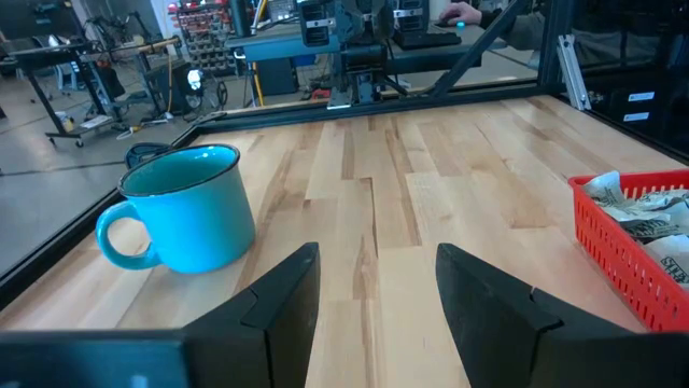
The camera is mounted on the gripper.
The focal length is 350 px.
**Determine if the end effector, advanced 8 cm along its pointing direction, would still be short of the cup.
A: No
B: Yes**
B

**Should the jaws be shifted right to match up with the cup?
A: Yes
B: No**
B

